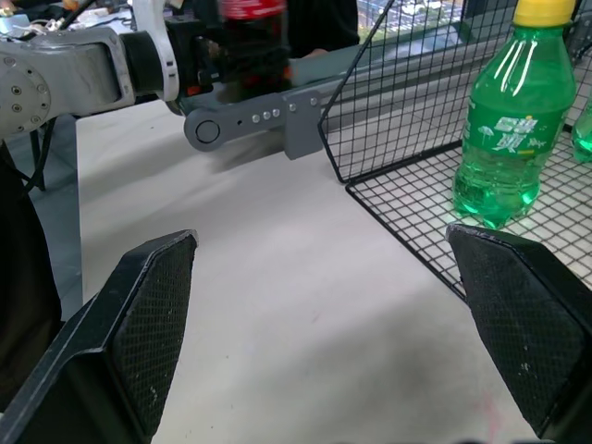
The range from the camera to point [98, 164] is 42.1 cm.
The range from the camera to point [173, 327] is 8.1 cm.
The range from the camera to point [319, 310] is 23.9 cm.
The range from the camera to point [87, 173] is 40.6 cm.
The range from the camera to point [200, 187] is 36.3 cm.
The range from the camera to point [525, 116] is 22.4 cm.
